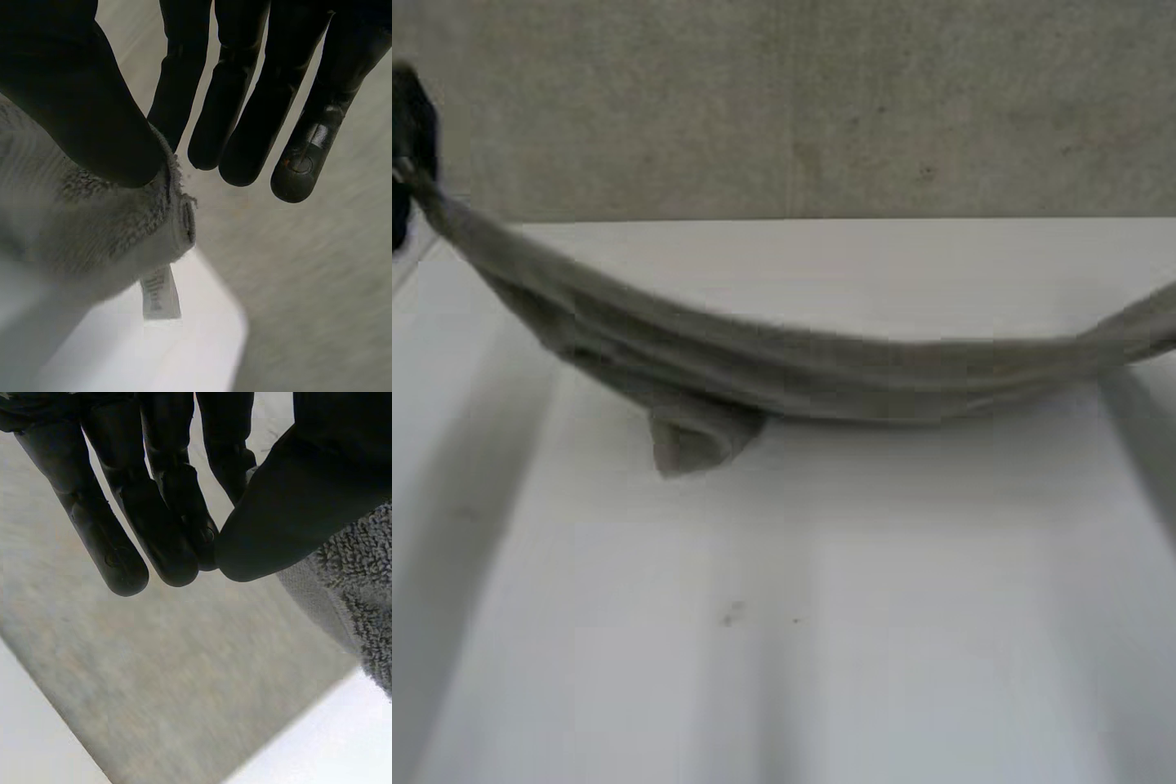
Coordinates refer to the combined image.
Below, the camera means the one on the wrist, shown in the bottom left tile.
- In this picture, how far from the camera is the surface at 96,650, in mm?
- 670 mm or so.
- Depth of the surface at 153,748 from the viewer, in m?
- The camera is 0.662 m from the surface at 153,748.
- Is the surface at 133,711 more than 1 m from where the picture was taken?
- No.
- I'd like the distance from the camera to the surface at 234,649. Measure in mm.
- The depth is 681 mm.
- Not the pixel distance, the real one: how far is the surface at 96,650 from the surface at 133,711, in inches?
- The distance is about 5.8 in.
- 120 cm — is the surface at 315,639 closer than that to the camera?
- Yes.
